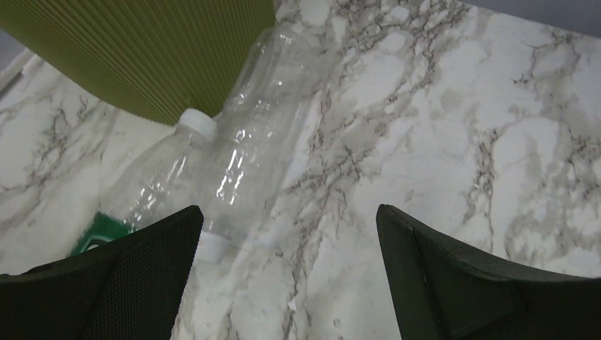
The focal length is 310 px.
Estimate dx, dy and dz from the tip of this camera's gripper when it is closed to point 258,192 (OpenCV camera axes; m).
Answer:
(-0.034, -0.001, 0.136)

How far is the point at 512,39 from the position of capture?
330 millimetres

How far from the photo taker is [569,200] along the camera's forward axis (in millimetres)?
263

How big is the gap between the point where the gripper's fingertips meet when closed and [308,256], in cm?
12.3

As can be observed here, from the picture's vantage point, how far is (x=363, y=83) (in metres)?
0.321

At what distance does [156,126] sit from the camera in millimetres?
319

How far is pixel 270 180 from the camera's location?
0.945ft

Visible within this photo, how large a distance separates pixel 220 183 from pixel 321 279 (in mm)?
127

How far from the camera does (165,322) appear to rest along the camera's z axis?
0.361 feet

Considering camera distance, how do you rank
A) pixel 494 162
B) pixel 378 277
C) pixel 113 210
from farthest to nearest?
pixel 494 162, pixel 378 277, pixel 113 210

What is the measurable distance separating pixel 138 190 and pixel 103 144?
0.115m

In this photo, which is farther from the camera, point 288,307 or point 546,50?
point 546,50

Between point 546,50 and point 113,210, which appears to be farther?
point 546,50

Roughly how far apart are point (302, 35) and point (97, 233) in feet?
0.925

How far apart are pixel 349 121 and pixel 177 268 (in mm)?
227

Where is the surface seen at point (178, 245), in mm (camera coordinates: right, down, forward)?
(-49, 28, 121)

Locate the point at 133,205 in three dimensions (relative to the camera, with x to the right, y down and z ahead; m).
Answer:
(-0.129, 0.024, 0.232)

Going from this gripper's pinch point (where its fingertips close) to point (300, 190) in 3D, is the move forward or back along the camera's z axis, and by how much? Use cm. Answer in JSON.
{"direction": "forward", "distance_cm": 13.4}

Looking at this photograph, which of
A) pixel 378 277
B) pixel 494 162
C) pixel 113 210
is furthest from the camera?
pixel 494 162

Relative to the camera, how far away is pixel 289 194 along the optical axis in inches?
11.11

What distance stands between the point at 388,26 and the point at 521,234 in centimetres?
25.3

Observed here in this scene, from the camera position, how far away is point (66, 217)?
0.287 metres

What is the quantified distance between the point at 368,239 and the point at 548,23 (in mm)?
323

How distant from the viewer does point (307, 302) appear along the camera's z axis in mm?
248

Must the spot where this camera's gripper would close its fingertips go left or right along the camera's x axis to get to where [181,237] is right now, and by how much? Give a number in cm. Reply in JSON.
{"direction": "left", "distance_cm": 4.2}

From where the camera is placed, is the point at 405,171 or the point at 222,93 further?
the point at 222,93

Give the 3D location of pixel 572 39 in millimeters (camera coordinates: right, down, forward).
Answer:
(287, -144, 325)
